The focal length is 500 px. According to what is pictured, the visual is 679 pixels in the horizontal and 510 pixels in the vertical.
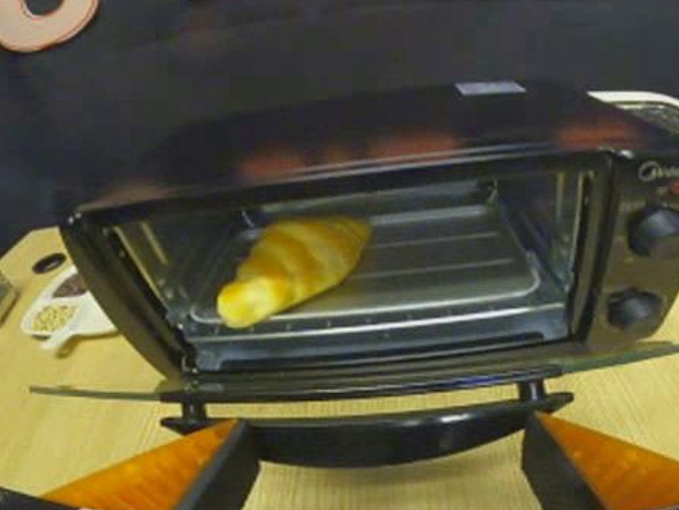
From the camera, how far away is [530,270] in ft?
1.152

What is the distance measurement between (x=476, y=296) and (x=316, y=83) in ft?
2.094

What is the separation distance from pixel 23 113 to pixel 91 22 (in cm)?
28.0

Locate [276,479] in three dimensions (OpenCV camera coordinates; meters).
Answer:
(-0.044, 0.164, 0.292)

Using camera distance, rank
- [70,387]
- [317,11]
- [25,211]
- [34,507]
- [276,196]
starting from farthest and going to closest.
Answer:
[25,211], [317,11], [70,387], [276,196], [34,507]

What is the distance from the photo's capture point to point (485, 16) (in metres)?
0.726

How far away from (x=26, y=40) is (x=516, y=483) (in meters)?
1.118

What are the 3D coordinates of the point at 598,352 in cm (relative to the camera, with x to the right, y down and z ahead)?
(17.5, 7.7, 30.5)

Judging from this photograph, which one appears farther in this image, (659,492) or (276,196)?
(276,196)

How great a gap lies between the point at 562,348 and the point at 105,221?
309 mm

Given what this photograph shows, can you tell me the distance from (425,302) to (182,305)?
172 millimetres

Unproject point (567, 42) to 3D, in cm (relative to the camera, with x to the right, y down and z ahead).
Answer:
(38.5, -42.7, 73.7)

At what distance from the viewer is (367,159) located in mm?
275

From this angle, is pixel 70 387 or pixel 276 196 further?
pixel 70 387

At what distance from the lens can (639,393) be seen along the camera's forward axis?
0.980 feet

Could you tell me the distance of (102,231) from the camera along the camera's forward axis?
276 mm

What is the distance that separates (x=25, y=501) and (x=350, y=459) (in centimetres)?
10.5

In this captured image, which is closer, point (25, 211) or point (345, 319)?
point (345, 319)

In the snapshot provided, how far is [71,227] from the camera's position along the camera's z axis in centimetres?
27.0

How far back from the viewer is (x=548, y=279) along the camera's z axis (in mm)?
334

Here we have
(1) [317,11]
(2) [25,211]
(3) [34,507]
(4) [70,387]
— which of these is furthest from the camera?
(2) [25,211]

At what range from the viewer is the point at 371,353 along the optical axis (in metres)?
0.347

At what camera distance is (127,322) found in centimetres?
31.4
